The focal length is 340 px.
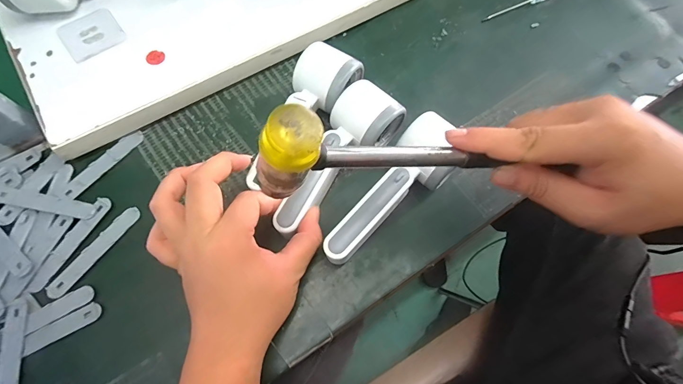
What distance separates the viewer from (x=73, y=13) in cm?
35.6

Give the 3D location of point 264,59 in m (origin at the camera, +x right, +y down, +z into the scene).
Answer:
(-0.083, -0.144, 0.362)

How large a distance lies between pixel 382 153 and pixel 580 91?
33.7cm

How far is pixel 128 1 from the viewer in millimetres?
366

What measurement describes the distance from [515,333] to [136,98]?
56.0cm

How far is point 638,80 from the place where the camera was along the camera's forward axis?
398mm

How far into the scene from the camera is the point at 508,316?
1.634 ft

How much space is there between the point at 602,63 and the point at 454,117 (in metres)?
0.212

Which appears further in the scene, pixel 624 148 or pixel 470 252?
pixel 470 252

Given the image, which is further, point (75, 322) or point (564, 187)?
point (75, 322)

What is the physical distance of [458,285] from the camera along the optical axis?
103.0cm

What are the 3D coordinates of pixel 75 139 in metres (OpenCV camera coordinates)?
(-0.249, -0.049, 0.310)

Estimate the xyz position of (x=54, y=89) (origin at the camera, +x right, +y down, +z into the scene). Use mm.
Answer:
(-279, -100, 323)

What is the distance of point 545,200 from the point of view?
0.751ft

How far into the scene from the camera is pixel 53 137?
30.8cm

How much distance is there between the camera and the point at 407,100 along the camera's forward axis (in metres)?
0.376

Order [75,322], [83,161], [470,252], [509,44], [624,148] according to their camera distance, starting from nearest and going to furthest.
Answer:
[624,148]
[75,322]
[83,161]
[509,44]
[470,252]

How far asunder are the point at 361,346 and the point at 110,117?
0.886m

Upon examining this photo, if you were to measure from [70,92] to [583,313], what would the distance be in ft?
2.156

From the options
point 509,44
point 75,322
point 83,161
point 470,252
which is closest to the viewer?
point 75,322

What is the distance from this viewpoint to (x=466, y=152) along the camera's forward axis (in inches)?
8.55

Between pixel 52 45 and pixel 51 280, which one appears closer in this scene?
pixel 51 280

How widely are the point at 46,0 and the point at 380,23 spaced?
0.349 meters
